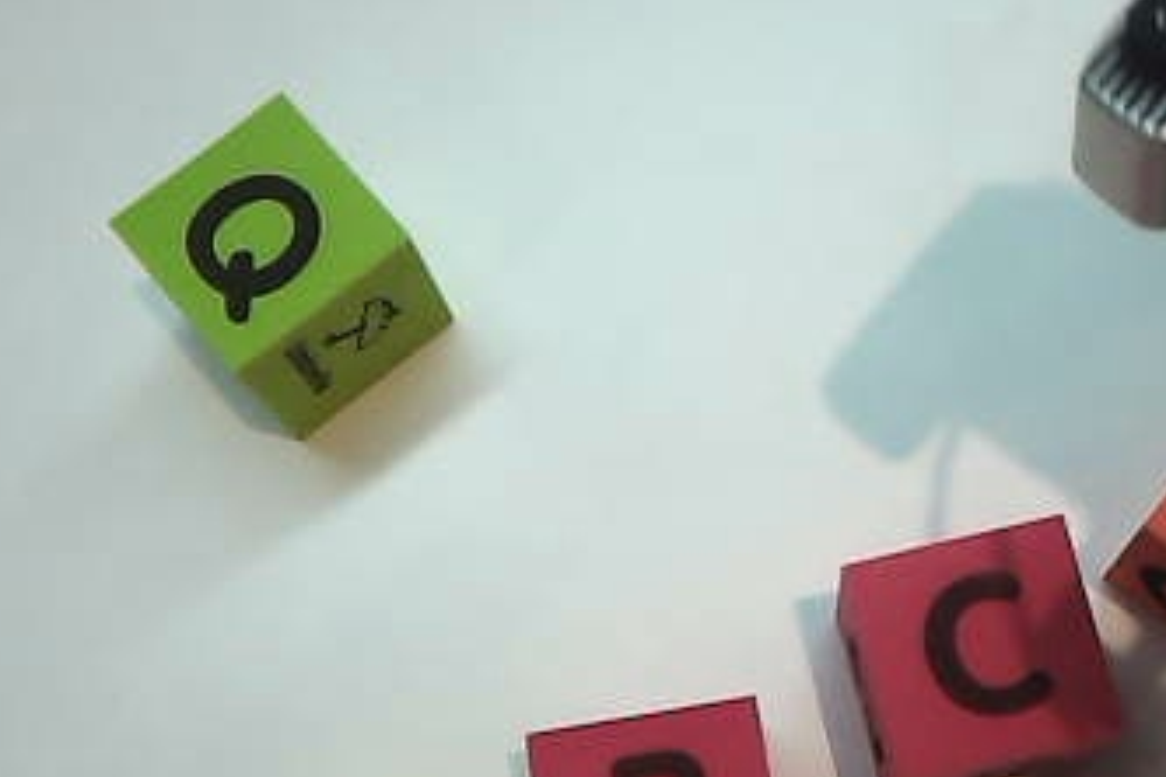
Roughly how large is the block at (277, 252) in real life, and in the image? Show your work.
Physical size: about 6.8 cm
Edge pixels: (198, 154), (378, 377)
Size in pixels = sqrt((378 - 198)^2 + (377 - 154)^2) = 287 px
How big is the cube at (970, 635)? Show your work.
Physical size: about 5.3 cm
Edge pixels: (946, 539), (1007, 776)
Size in pixels = sqrt((1007 - 946)^2 + (776 - 539)^2) = 245 px
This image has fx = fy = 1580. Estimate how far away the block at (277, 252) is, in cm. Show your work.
Distance = focal length * physical size / size in pixels = 1580 * 6.8 / 287 = 37.4 cm
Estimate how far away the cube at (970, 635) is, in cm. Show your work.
Distance = focal length * physical size / size in pixels = 1580 * 5.3 / 245 = 34.2 cm
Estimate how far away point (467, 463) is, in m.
0.410
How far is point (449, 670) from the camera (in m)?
0.397
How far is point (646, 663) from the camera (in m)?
0.395
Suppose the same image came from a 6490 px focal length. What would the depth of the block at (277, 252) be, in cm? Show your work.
Distance = focal length * physical size / size in pixels = 6490 * 6.8 / 287 = 153.8 cm
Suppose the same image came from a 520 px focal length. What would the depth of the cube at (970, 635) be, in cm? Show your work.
Distance = focal length * physical size / size in pixels = 520 * 5.3 / 245 = 11.2 cm
